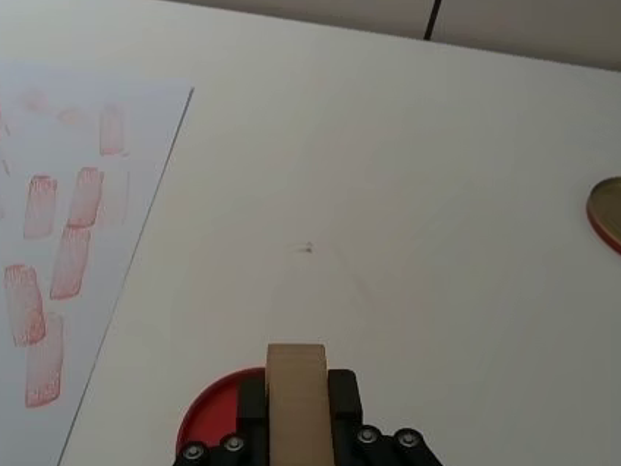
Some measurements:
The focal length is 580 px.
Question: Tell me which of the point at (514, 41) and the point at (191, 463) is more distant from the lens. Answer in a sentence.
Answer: The point at (514, 41), it's more distant.

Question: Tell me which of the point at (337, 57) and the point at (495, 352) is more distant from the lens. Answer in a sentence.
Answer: The point at (337, 57), it's more distant.

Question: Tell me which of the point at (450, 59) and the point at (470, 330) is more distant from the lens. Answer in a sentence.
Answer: The point at (450, 59), it's more distant.

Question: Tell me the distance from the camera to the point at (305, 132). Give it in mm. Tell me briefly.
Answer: About 320mm from the camera.

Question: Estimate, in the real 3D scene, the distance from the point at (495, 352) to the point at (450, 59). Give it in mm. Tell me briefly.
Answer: Just about 212mm.

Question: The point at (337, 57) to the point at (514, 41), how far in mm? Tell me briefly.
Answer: Best guess: 127mm.

